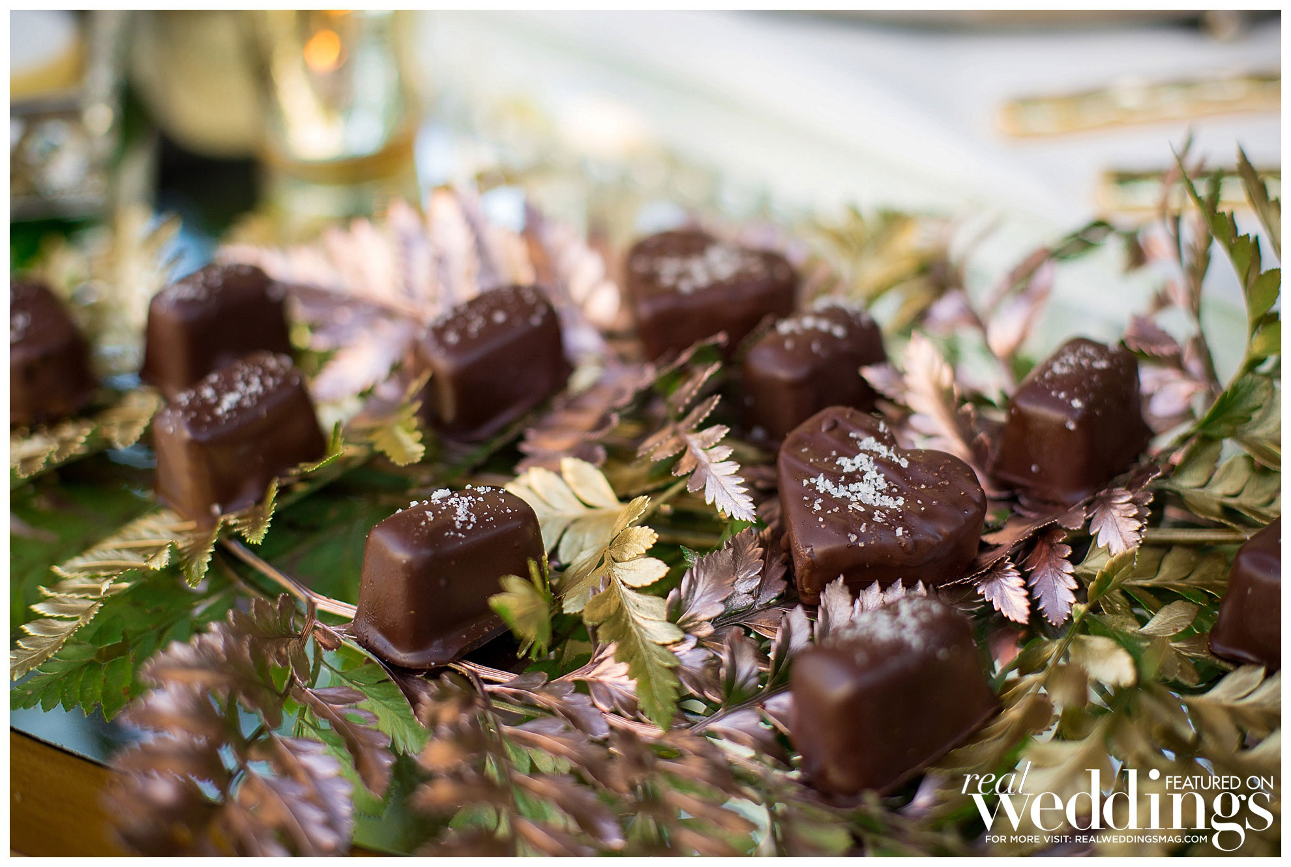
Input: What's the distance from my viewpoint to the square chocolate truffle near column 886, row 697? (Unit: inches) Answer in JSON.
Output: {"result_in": 7.4}
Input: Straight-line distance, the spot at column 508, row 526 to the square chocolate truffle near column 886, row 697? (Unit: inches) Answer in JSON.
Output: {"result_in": 2.5}
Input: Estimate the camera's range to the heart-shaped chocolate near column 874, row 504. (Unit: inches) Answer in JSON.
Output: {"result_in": 8.3}
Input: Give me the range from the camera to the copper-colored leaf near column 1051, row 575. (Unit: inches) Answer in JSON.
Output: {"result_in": 8.4}
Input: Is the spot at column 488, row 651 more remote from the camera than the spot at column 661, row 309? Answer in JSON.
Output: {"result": false}
